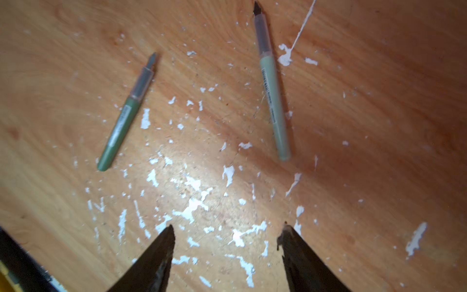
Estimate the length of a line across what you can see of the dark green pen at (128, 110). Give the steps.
Real span ~ 12.2 cm
Edges: (100, 170), (155, 56)
Span in the image = sqrt((155 - 100)**2 + (170 - 56)**2) = 127 px
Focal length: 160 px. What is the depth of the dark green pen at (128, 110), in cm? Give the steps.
Distance = focal length * real span / span in the image = 160 * 12.2 / 127 = 15.4 cm
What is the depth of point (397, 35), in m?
0.121
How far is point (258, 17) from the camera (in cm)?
12.9
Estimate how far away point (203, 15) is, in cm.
14.4
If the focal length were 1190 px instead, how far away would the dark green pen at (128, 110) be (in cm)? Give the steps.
Distance = focal length * real span / span in the image = 1190 * 12.2 / 127 = 114.3 cm
